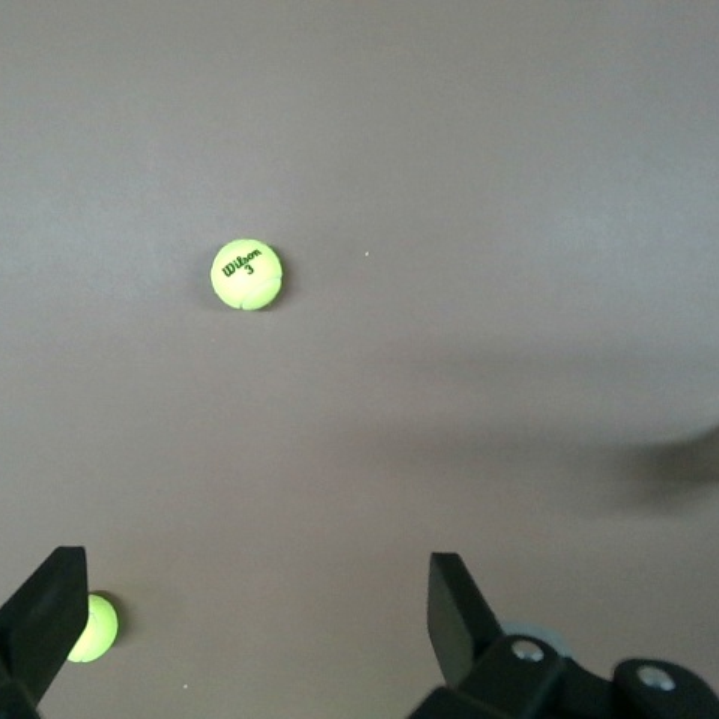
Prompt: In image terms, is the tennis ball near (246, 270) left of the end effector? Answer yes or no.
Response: yes

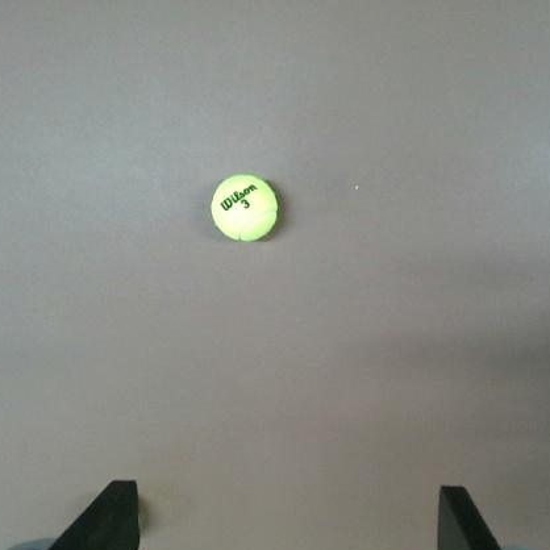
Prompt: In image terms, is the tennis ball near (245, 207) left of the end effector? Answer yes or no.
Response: yes

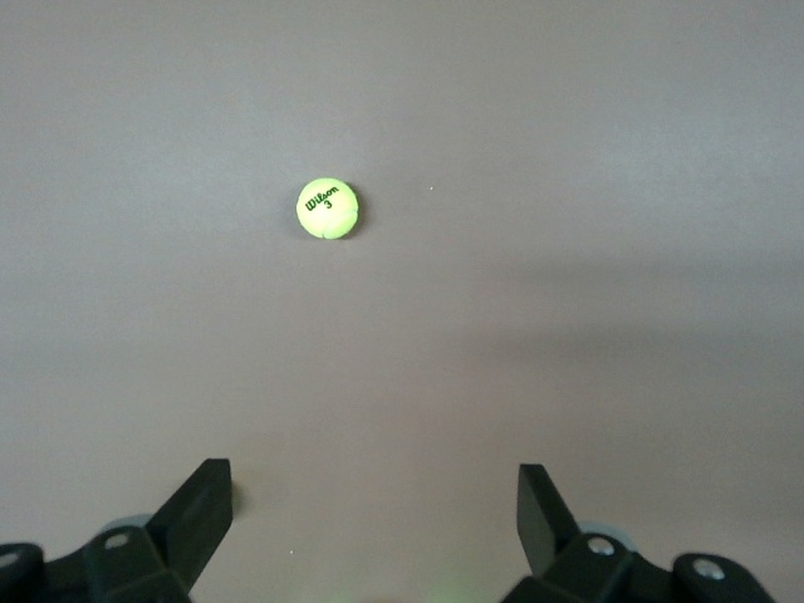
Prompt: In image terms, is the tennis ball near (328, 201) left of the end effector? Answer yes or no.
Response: yes

